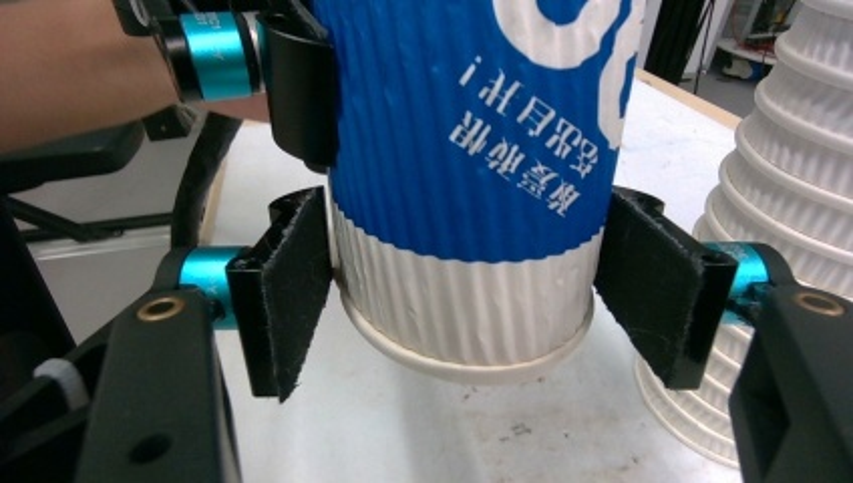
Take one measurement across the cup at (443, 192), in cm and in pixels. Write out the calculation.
Physical size ~ 5.4 cm
Endpoints: (332, 192), (610, 192)
Size in pixels = 610 - 332 = 278 px
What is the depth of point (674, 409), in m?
0.198
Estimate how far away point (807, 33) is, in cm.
12.2
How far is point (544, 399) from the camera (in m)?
0.220
